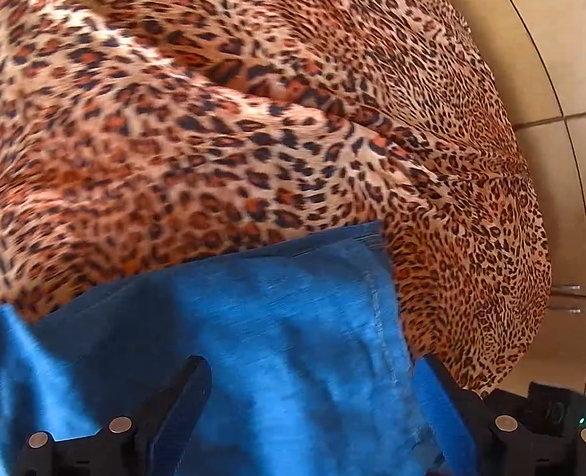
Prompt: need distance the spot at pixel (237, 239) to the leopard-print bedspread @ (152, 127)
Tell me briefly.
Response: The distance is about 97 millimeters.

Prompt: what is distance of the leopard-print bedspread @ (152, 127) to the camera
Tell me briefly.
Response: Close to 190 millimeters.

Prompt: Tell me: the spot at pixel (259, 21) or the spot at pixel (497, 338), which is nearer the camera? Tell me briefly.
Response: The spot at pixel (259, 21), it seems.

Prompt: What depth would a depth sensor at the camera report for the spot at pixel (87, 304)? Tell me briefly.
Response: Around 143 millimeters.

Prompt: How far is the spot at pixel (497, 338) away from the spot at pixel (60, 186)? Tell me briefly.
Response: About 503 millimeters.

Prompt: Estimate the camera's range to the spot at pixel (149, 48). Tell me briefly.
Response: Somewhere near 188 millimeters.

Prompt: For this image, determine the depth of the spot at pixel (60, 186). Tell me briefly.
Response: The camera is 169 millimeters from the spot at pixel (60, 186).

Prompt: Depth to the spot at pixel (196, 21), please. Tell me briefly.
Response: Roughly 200 millimeters from the viewpoint.

